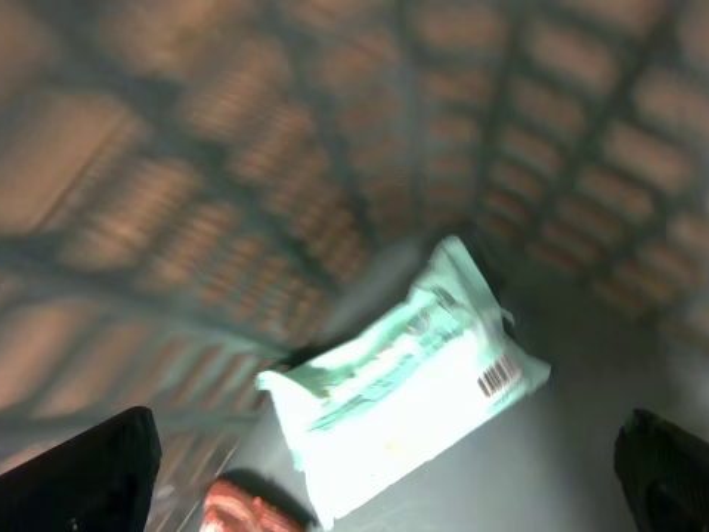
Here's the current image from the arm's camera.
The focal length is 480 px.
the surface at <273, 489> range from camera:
24.5 centimeters
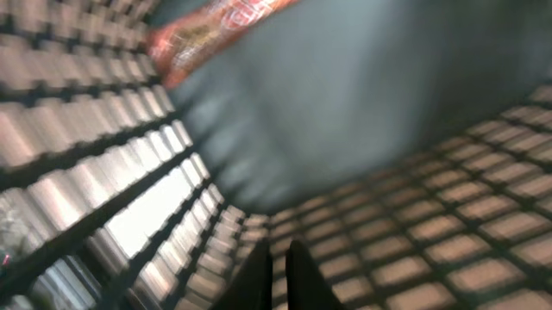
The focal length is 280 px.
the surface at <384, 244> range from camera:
20.1 centimeters
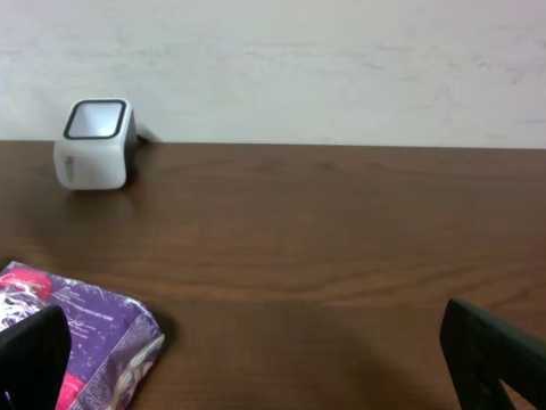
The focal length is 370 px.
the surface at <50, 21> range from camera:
50.1 centimeters
